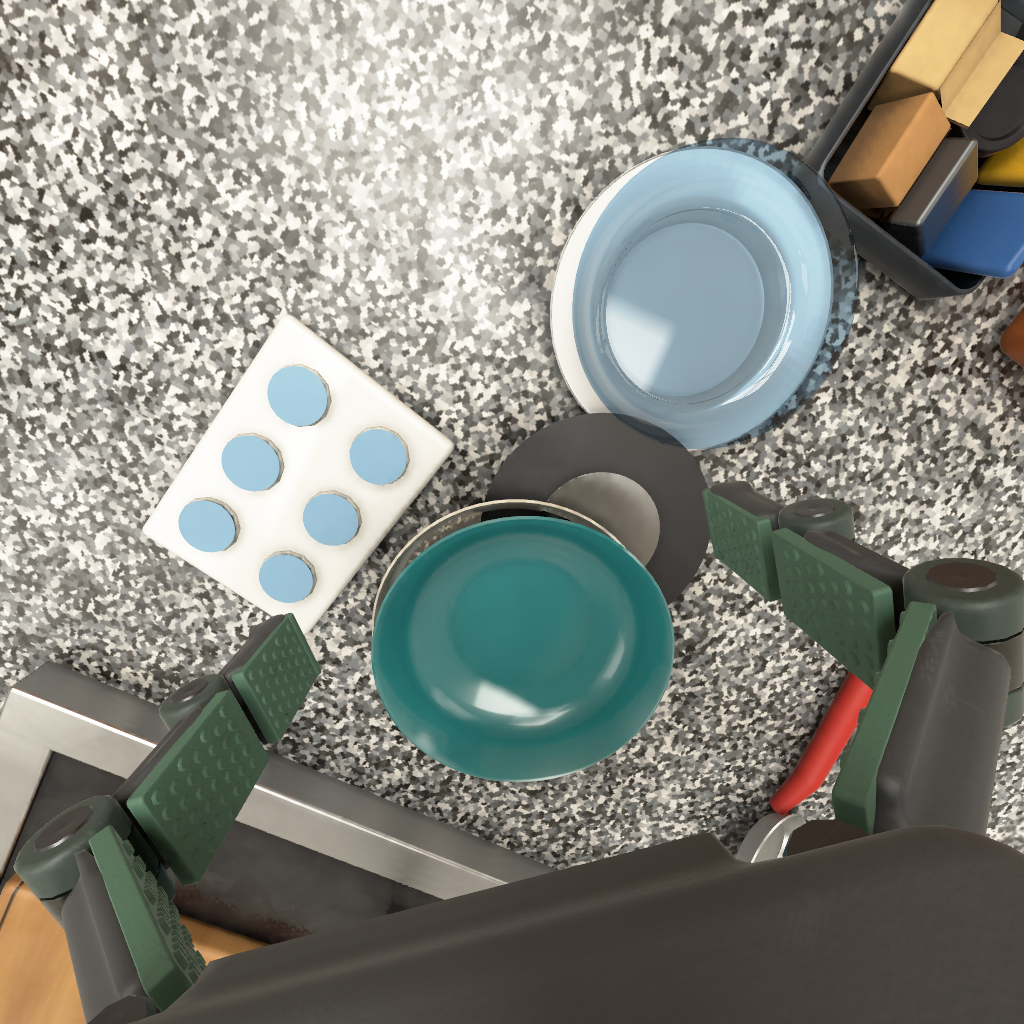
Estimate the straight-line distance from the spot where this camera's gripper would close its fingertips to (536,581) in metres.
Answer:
0.17

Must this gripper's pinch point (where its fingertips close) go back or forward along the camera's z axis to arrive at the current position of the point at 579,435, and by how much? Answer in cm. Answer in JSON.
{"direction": "forward", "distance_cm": 14.5}

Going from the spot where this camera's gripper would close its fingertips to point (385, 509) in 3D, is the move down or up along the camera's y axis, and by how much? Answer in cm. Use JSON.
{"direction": "up", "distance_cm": 2.5}

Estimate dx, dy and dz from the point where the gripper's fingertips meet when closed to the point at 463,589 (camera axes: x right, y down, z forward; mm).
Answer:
(-29, 27, 166)

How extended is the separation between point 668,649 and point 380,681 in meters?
0.17

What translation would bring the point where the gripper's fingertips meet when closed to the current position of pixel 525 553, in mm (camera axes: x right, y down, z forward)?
(12, 3, 159)

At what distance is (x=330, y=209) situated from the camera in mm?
297

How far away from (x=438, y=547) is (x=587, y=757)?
0.17m

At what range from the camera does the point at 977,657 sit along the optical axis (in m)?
0.08

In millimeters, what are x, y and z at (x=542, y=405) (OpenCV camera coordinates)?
(20, -70, 334)

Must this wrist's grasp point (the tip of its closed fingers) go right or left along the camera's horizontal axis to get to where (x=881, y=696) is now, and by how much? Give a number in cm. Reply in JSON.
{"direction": "right", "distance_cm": 5.4}

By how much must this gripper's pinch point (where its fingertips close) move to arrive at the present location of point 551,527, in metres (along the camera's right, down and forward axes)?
(0.027, -0.015, 0.136)

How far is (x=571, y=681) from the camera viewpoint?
0.35 meters

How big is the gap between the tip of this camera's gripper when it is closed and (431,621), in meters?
0.18

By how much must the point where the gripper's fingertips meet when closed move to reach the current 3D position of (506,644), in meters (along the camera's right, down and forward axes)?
(-0.001, 0.067, 0.179)

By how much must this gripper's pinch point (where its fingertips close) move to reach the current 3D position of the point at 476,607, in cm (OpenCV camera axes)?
(-2.1, 4.0, 17.0)

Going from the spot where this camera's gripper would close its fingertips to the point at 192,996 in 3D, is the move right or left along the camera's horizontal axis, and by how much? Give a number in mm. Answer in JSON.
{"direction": "left", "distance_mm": 27}

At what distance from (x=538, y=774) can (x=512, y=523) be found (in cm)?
16.9

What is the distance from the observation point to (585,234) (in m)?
0.29

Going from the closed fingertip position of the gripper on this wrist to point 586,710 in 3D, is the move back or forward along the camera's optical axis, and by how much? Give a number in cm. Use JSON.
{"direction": "forward", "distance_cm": 18.0}
